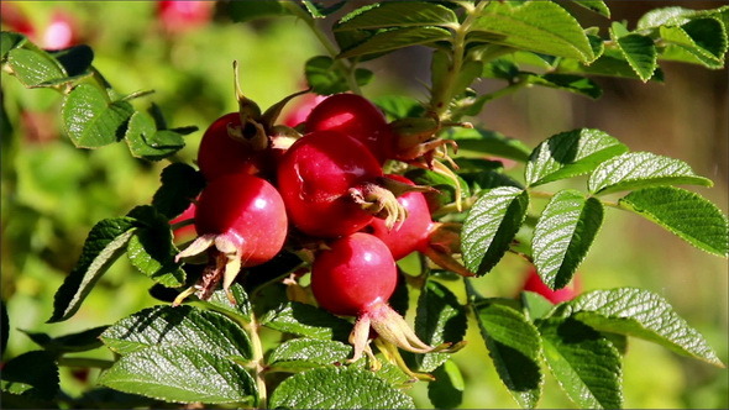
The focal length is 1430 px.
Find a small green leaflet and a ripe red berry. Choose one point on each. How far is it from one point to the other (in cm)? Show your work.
Small green leaflet: pixel (181, 376), depth ~ 29.7 cm
Ripe red berry: pixel (236, 229), depth ~ 31.0 cm
Gap across the image ~ 3.2 cm
Depth gap = 31.0 - 29.7 = 1.3 cm
Total distance = sqrt(gap across the image**2 + depth gap**2) = sqrt(3.2**2 + 1.3**2) = 3.5 cm
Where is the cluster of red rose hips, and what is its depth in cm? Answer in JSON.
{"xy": [318, 208], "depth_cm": 31.2}
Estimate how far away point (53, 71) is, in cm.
34.6
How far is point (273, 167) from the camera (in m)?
0.33
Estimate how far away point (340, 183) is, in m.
0.31
